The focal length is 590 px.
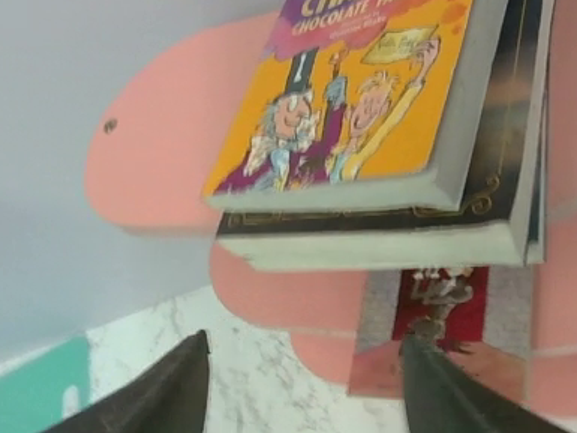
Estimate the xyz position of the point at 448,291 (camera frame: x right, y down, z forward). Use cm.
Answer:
(11.8, 5.5, 42.4)

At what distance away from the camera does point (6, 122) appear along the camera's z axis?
0.589m

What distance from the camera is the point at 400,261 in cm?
25.1

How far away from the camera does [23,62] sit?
539 mm

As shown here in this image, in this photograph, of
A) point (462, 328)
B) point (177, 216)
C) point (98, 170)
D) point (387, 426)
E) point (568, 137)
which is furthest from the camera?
point (387, 426)

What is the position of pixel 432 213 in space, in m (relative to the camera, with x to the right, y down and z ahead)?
(0.056, -0.001, 0.225)

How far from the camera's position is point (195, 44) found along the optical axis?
465 mm

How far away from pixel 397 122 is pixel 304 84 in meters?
0.071

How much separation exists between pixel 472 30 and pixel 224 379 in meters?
0.596

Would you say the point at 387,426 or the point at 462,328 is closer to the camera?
the point at 462,328

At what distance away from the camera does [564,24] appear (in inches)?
11.92

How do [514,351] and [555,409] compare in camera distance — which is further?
[555,409]

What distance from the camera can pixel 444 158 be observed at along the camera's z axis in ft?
0.698

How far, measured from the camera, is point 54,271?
31.18 inches

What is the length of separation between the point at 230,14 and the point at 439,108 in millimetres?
344

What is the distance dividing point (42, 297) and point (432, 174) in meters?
0.755

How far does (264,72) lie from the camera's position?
0.313 meters

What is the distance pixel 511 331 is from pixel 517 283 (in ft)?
0.117

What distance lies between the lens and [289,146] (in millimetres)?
264

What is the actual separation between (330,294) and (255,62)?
19.3 cm

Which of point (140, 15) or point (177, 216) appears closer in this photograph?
point (177, 216)

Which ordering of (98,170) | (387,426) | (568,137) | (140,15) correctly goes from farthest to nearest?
(387,426) > (140,15) > (98,170) > (568,137)

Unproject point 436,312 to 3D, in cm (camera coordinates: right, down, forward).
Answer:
(10.9, 7.0, 42.0)
